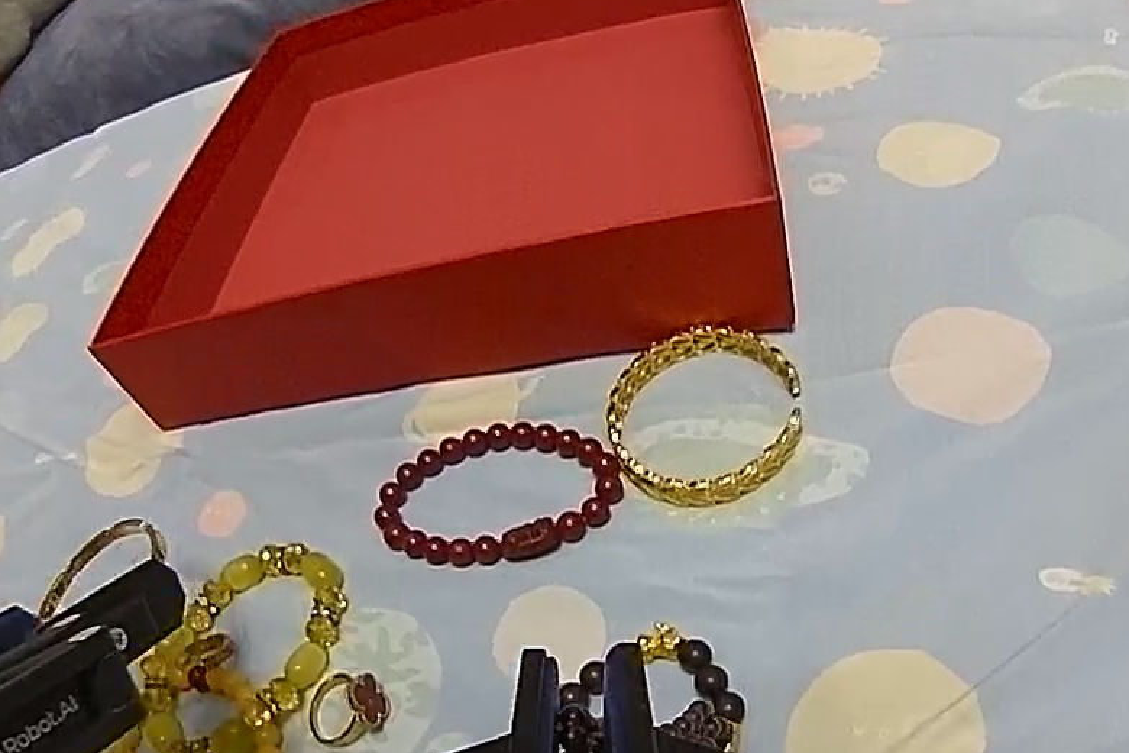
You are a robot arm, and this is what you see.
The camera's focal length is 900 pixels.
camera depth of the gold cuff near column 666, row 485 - 239 millimeters.
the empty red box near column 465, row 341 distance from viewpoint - 278 millimeters.
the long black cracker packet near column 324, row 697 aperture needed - Can't see any long black cracker packet.
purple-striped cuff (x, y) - Purple-striped cuff not visible.
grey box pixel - No grey box in this image.
